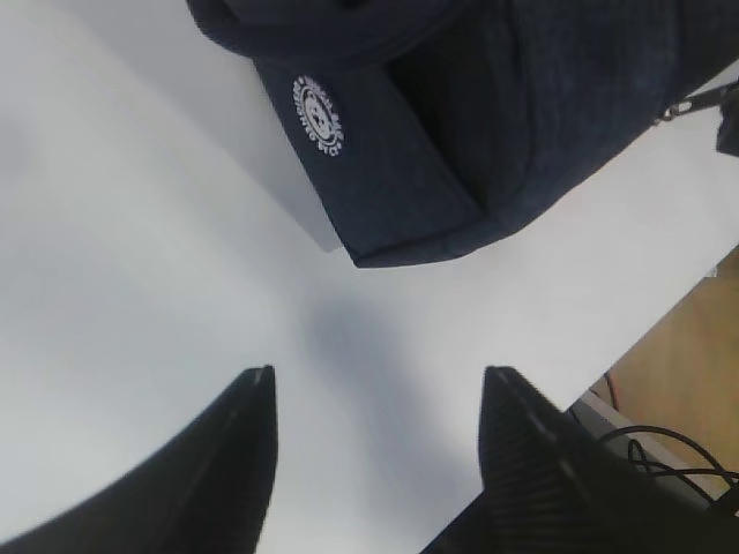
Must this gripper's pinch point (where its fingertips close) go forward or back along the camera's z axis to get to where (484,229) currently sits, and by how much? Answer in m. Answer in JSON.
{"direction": "forward", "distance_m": 0.075}

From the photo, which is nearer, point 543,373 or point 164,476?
point 164,476

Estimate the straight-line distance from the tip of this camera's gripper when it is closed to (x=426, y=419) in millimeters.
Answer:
204

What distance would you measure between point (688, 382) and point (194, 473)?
1.443 m

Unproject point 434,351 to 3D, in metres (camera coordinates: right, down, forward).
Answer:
(0.036, 0.052, 0.316)

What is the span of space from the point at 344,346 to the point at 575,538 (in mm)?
235

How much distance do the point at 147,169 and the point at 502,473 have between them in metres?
0.234

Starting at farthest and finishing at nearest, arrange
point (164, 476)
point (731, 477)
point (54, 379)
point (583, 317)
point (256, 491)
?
point (731, 477) > point (583, 317) > point (54, 379) > point (256, 491) > point (164, 476)

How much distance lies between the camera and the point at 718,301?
1293 mm

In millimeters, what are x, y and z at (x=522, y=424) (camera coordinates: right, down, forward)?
(25, 27, 93)

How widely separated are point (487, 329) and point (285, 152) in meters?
0.150

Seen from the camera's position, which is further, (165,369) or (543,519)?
(165,369)

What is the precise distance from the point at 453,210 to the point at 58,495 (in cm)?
22.5

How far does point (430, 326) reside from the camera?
315 millimetres

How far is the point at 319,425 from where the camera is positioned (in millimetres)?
298

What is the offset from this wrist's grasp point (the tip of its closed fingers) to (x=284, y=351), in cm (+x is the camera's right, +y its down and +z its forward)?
(-4.7, 1.3, 17.4)

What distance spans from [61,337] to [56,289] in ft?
0.075

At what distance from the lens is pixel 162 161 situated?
0.280 meters

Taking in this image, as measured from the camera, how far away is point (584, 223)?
0.344 metres

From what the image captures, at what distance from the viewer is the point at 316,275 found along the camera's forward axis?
0.981 feet

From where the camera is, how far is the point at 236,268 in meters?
0.288

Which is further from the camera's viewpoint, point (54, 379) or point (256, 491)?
point (54, 379)

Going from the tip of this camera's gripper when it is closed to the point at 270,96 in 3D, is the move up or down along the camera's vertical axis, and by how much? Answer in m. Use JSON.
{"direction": "up", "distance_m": 0.114}

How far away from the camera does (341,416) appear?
0.989 ft

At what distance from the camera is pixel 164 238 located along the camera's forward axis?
0.280 m

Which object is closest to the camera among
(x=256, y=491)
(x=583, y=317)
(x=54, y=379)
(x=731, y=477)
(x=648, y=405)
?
(x=256, y=491)

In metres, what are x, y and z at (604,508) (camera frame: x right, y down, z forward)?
(0.029, 0.030, 0.070)
